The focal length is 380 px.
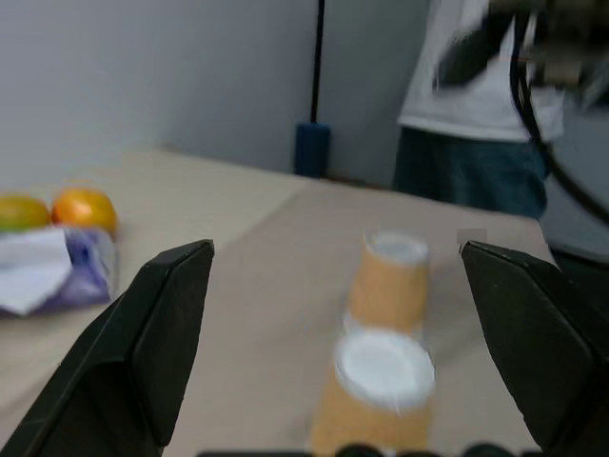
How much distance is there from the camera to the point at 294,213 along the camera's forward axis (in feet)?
1.901

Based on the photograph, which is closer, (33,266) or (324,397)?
(324,397)

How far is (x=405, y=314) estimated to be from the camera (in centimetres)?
30.9

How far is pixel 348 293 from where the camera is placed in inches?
15.27

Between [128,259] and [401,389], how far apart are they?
0.352 m

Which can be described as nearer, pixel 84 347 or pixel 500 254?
pixel 84 347

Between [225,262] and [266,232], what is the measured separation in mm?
95

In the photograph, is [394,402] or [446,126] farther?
[446,126]

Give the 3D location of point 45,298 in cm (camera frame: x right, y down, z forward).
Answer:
(-20.1, 5.1, 28.9)

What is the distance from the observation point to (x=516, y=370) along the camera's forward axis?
0.257 ft

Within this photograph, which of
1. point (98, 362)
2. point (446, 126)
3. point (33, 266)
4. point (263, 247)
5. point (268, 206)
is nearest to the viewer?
point (98, 362)

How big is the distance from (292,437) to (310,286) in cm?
17.7

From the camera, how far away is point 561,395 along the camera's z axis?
66mm

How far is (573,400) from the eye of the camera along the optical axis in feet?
0.208

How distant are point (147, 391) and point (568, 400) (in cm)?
7.3

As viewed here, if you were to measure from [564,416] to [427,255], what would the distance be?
25.0cm

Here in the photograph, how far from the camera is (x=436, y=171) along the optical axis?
884mm

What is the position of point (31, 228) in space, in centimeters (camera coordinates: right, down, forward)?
(-29.3, -0.5, 40.0)

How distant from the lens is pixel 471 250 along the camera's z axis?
9.6cm

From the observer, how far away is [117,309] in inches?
2.63

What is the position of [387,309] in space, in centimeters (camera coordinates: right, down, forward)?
(6.9, 6.3, 30.6)

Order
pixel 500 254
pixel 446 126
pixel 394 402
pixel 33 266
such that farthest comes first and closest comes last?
pixel 446 126 > pixel 33 266 > pixel 394 402 > pixel 500 254

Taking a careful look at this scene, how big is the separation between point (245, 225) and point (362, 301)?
10.12 inches
